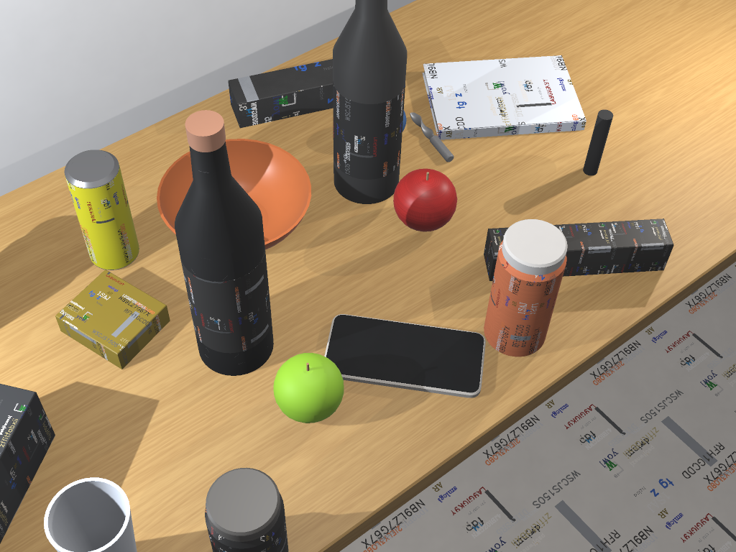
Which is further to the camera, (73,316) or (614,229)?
(614,229)

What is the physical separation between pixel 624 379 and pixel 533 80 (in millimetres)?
743

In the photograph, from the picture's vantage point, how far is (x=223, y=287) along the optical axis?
2.876 feet

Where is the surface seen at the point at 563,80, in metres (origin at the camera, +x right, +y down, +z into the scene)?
(0.246, -0.246, 1.254)

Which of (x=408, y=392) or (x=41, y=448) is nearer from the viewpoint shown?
(x=41, y=448)

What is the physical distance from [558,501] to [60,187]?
962 millimetres

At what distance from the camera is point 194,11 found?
1.41 meters

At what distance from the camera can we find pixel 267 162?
113.2 cm

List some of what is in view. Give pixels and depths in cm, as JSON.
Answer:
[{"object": "box", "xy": [113, 318], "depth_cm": 99.3}]

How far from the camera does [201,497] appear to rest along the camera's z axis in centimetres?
90.4

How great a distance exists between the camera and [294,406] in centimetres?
91.6

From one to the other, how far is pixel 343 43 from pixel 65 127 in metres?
0.57

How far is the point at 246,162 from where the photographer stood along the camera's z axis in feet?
3.73

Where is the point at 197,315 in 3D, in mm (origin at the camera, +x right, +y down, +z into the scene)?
(-159, 36, 927)

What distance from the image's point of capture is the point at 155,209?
1.12 m

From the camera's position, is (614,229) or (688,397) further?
(688,397)

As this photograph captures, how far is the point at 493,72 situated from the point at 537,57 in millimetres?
68

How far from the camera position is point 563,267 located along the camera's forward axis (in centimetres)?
91.7
